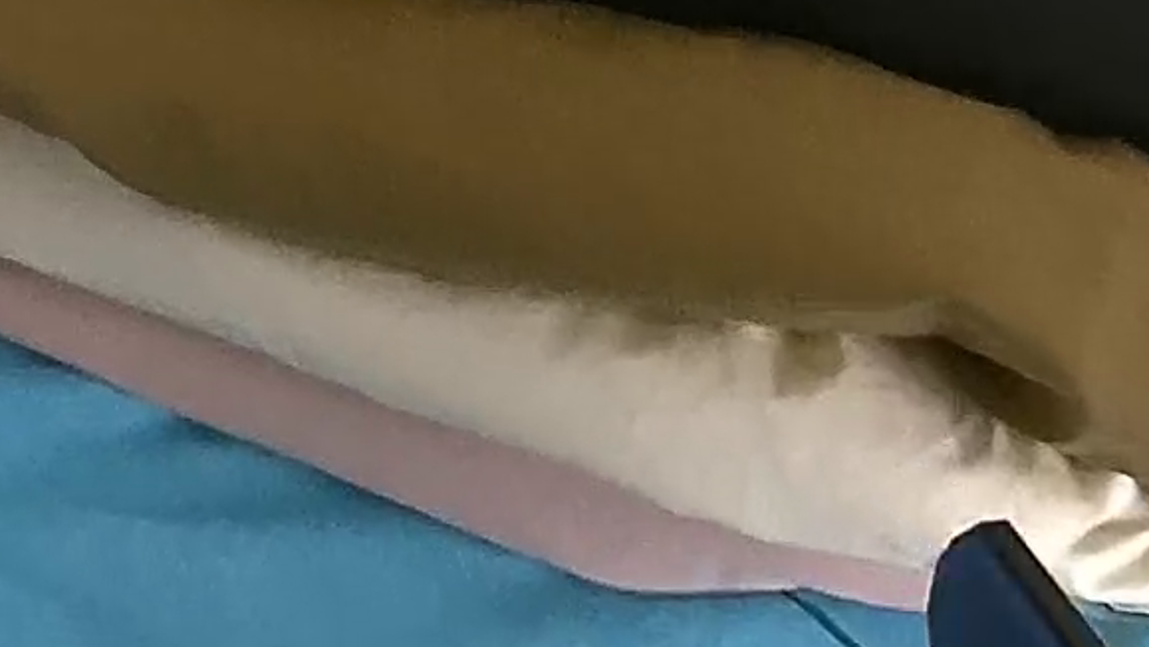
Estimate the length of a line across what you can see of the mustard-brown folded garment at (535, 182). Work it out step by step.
Physical span ≈ 5.4 cm
Endpoints: (501, 292), (590, 10)
Span in the image = sqrt((590 - 501)^2 + (292 - 10)^2) = 296 px
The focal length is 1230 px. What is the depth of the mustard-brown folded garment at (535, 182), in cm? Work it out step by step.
Depth = focal length * physical span / span in the image = 1230 * 5.4 / 296 = 22.4 cm
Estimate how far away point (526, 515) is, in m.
0.245
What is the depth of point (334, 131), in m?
0.226
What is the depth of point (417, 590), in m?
0.245
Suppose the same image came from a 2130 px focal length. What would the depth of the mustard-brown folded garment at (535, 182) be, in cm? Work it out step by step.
Depth = focal length * physical span / span in the image = 2130 * 5.4 / 296 = 38.9 cm
